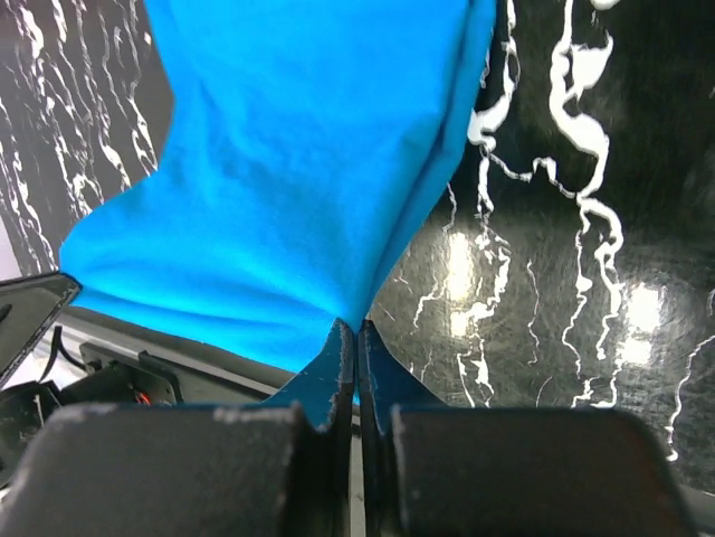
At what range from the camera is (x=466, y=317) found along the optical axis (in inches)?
9.96

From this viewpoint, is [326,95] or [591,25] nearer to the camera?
[591,25]

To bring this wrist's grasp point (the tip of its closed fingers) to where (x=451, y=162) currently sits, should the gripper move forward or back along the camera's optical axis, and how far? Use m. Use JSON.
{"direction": "forward", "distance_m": 0.055}

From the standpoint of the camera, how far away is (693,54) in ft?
0.54

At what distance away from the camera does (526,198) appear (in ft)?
0.70

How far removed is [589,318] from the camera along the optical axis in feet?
0.71

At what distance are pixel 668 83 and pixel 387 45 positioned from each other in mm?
121

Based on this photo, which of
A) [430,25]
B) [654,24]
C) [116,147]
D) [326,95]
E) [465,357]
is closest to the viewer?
[654,24]

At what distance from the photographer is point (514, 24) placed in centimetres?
19.3

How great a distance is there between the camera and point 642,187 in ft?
0.61

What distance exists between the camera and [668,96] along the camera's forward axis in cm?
17.2

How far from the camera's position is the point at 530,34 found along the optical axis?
191mm

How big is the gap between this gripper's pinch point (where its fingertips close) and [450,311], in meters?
0.12

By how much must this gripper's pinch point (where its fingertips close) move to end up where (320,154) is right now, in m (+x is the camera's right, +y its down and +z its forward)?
(-0.020, -0.080, 0.074)

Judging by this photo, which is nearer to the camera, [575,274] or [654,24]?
[654,24]

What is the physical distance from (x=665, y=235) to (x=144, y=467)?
216 mm

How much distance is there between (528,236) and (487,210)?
2.4 cm

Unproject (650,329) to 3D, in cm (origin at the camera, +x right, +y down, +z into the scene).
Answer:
(13.5, 2.6, 20.2)

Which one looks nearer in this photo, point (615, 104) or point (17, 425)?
point (615, 104)

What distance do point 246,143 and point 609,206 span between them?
191 mm

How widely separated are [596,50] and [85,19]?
38.9cm

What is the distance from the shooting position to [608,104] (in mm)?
184

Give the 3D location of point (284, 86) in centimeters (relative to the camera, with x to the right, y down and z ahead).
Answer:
(-4.3, -10.4, 24.4)

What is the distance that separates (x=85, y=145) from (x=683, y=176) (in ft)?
1.55

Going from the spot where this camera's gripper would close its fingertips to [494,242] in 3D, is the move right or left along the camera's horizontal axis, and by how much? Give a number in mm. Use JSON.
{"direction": "right", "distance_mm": 71}

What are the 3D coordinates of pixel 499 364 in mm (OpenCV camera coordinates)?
(79, 52, 251)

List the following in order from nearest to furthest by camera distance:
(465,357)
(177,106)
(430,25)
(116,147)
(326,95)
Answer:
(430,25), (326,95), (465,357), (177,106), (116,147)
